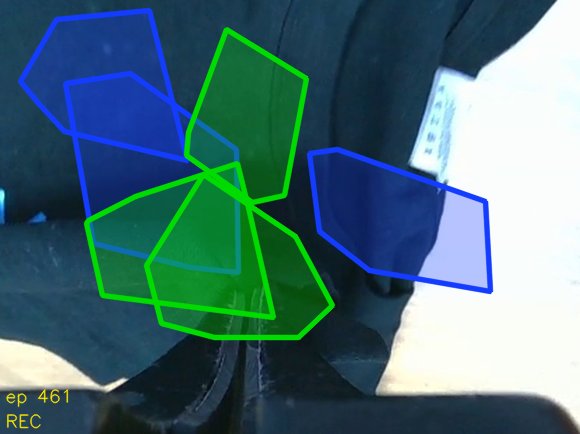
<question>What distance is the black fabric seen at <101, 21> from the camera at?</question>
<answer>19.3 cm</answer>
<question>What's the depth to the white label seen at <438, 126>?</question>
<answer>19.6 cm</answer>
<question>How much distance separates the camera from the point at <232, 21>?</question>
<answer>18.9 cm</answer>
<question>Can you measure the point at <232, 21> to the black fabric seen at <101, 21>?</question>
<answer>4.8 cm</answer>
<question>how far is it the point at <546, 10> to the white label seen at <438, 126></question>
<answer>4.9 cm</answer>
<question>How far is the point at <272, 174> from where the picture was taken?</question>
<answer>21.2 cm</answer>
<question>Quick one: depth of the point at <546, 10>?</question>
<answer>17.7 cm</answer>
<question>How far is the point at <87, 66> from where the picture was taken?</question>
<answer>20.1 cm</answer>
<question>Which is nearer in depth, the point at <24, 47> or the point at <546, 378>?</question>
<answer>The point at <24, 47></answer>
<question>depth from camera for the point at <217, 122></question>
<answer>20.5 cm</answer>
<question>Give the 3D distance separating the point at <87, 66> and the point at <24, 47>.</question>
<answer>2.5 cm</answer>
